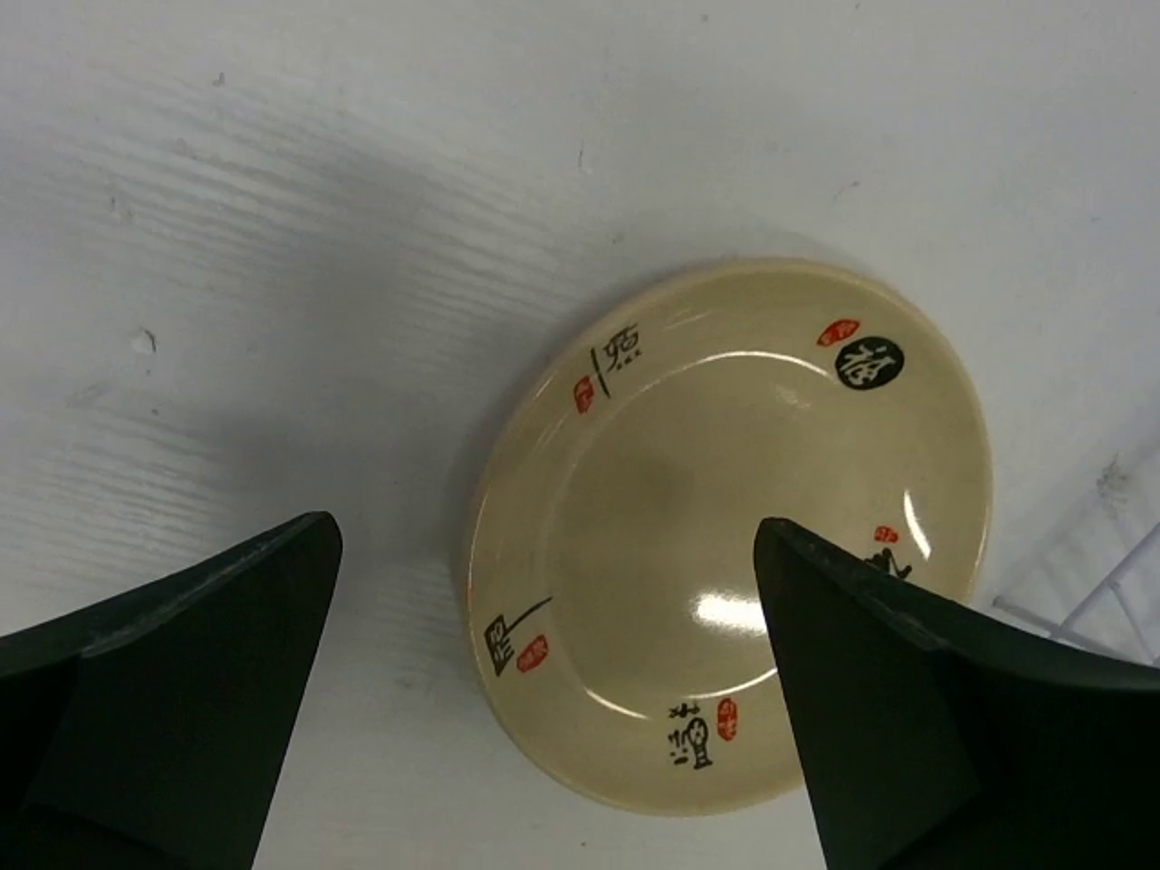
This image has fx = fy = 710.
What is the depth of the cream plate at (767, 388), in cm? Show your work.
Physical span: about 15.0 cm
Opposite edges: (518, 744), (914, 310)
Apparent span = sqrt((914 - 518)^2 + (744 - 310)^2) = 588 px
Depth = focal length * physical span / apparent span = 710 * 15.0 / 588 = 18.1 cm
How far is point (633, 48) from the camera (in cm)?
15.8
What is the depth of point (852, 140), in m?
0.179
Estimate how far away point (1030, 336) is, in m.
0.211
